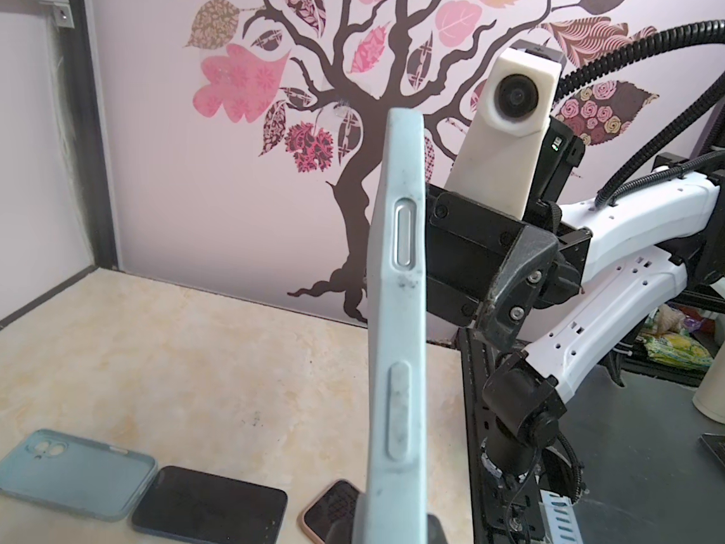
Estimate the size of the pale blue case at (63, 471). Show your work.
Real span ≈ 15.9 cm
Edge pixels: (5, 457), (143, 492)
Span in the image = √((143 - 5)² + (492 - 457)²) = 142 px
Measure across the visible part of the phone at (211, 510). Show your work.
Real span ≈ 14.9 cm
Edge pixels: (144, 495), (281, 526)
Span in the image = √((281 - 144)² + (526 - 495)²) = 140 px
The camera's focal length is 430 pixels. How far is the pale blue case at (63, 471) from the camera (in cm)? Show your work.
Depth = focal length · real span / span in the image = 430 · 15.9 / 142 = 48.1 cm
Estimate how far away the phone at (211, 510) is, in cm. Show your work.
Depth = focal length · real span / span in the image = 430 · 14.9 / 140 = 45.8 cm
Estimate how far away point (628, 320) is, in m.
0.485
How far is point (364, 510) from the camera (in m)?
0.072
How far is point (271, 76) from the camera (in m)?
0.726
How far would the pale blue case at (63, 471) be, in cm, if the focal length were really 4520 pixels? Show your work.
Depth = focal length · real span / span in the image = 4520 · 15.9 / 142 = 506.1 cm
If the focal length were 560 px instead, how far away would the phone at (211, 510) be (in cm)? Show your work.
Depth = focal length · real span / span in the image = 560 · 14.9 / 140 = 59.6 cm
